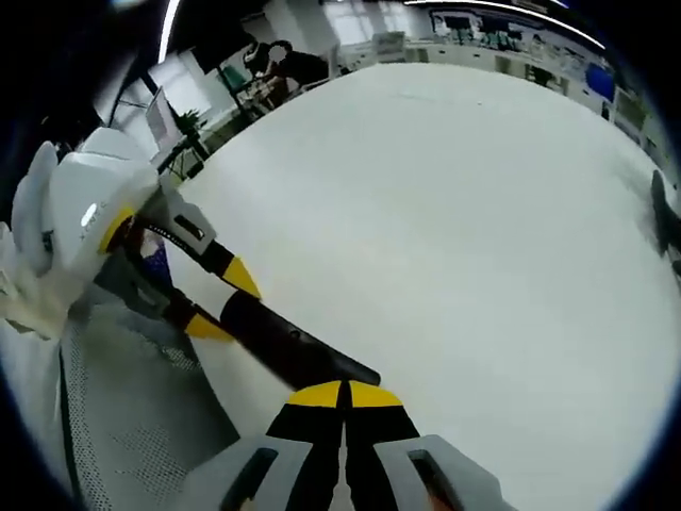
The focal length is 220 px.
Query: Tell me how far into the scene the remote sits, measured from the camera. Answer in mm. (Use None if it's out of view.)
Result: 159 millimetres
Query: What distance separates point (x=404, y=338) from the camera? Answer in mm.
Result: 142 millimetres
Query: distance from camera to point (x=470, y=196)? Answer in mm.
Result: 181 millimetres
